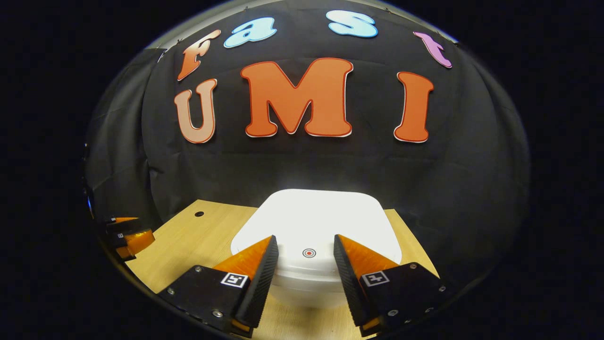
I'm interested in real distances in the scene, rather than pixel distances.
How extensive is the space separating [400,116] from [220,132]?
64.8 centimetres

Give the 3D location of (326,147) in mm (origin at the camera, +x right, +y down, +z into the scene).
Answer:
(78, -97, 482)

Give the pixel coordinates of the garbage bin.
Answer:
[314,227]

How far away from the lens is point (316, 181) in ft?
1.823

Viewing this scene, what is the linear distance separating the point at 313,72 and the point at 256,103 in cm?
21.4

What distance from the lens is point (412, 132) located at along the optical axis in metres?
0.401

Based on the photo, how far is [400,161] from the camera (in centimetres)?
46.5

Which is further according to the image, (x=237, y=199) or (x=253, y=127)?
(x=237, y=199)

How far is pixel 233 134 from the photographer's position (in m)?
0.495

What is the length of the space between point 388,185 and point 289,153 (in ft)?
1.319

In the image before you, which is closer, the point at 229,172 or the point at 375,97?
the point at 375,97

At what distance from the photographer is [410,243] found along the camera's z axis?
1.291 feet

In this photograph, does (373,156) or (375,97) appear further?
(373,156)

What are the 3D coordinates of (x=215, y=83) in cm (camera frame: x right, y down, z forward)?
(-32.0, -37.7, 38.7)

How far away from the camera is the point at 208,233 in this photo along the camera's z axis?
496 mm

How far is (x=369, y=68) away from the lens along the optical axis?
1.050 ft

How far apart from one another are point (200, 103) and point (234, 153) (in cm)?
29.0

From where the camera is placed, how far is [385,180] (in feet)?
1.692
